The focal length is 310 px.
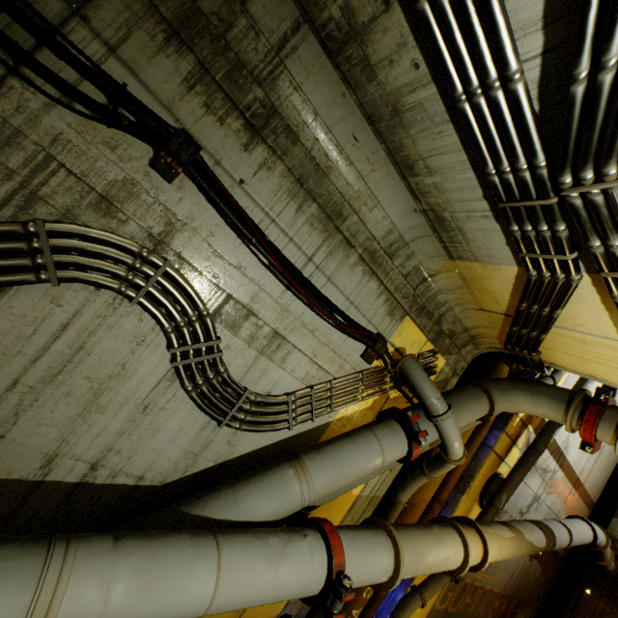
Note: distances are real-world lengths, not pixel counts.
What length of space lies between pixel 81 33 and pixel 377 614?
9.16 meters

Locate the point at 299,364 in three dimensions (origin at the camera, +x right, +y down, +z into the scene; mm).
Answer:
(-105, 635, 3535)

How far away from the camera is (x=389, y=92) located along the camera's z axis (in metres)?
2.41

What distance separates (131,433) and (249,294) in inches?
64.5

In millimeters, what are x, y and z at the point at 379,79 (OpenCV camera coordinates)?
(540, -1768, 2383)

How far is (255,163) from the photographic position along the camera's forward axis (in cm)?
281

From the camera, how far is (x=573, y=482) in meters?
9.55

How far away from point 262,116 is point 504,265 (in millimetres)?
2811

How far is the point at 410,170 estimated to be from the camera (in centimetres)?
296

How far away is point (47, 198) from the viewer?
217cm

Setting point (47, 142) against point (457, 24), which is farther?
point (47, 142)

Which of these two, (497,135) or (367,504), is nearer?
(497,135)

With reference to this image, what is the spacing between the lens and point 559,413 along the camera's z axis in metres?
4.25

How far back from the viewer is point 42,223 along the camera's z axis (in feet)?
6.92

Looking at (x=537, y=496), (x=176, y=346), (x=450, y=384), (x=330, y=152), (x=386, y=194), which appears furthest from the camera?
(x=537, y=496)

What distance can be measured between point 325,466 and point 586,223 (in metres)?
3.00

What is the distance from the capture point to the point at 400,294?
4.08 metres

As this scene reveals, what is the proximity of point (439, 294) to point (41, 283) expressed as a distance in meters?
4.31

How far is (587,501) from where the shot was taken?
35.6 ft

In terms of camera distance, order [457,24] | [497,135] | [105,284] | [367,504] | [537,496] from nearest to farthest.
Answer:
1. [457,24]
2. [497,135]
3. [105,284]
4. [367,504]
5. [537,496]

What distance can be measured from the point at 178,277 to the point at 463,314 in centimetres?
393

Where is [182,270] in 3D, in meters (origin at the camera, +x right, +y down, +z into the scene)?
(-1.11, -0.33, 2.70)

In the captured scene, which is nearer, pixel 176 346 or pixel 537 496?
pixel 176 346
